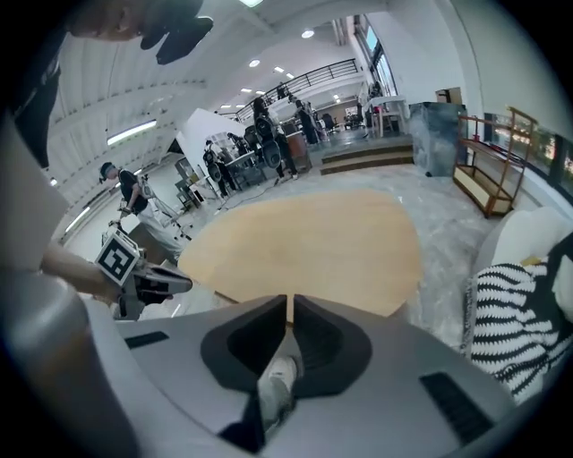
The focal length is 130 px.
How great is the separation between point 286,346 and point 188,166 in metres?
6.132

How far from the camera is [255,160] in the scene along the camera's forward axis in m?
3.071

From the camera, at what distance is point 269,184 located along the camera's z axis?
8.964 feet

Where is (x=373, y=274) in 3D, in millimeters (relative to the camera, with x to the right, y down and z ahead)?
(154, 82, 217)

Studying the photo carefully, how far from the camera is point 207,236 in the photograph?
64.4cm

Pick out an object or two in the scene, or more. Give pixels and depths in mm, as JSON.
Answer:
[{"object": "tabletop", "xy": [304, 241], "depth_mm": 355}]

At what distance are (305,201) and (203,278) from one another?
1.510 ft

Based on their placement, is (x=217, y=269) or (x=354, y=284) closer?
(x=354, y=284)

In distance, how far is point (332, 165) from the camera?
2001mm

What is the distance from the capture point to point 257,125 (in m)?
1.813

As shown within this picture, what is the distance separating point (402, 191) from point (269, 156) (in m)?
1.998

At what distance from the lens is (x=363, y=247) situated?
0.270 metres

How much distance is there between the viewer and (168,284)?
0.188m

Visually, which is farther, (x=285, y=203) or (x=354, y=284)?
(x=285, y=203)

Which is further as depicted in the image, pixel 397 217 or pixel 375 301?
pixel 397 217

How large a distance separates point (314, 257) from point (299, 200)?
1.025 ft

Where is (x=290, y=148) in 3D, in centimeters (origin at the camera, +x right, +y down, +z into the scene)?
(2.4, -147.5, 223.0)

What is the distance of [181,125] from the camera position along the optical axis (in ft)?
9.111
